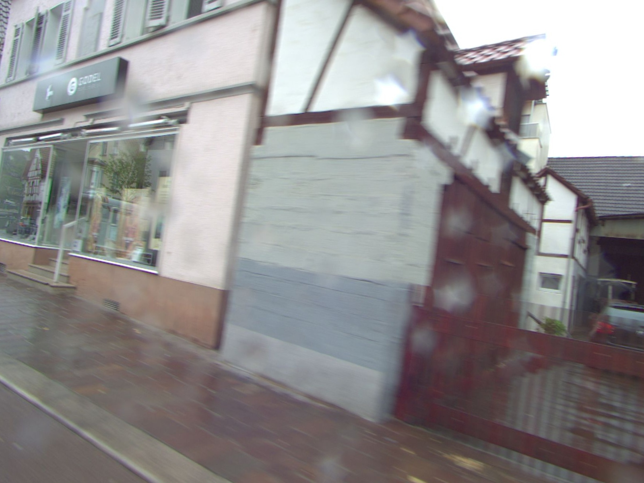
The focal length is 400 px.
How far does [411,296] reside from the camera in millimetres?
3946

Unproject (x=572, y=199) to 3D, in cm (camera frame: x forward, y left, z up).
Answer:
(1353, -885, 142)

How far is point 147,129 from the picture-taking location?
7059 mm

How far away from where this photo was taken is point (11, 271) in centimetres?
933

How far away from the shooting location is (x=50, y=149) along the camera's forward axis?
30.1 ft

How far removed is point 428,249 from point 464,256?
4.18 feet

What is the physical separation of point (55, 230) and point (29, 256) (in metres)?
0.83

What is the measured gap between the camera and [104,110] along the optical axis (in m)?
7.92

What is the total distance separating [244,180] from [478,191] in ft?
10.6

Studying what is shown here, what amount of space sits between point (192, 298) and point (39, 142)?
23.4ft

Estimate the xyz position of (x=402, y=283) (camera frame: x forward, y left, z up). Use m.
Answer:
(3.79, -0.78, -0.39)

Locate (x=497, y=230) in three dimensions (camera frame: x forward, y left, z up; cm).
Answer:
(637, -289, 17)

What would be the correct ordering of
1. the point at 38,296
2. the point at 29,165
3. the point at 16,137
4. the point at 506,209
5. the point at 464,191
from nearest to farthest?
the point at 464,191 → the point at 506,209 → the point at 38,296 → the point at 16,137 → the point at 29,165

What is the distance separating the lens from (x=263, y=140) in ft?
16.3

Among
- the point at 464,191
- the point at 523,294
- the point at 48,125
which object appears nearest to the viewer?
the point at 464,191

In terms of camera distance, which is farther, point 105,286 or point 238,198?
point 105,286

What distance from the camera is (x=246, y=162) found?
219 inches

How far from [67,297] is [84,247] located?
1036 mm

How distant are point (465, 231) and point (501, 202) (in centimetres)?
157

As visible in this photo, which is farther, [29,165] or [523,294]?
[29,165]

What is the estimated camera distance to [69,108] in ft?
28.8

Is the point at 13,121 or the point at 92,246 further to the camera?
the point at 13,121

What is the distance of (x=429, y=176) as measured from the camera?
162 inches
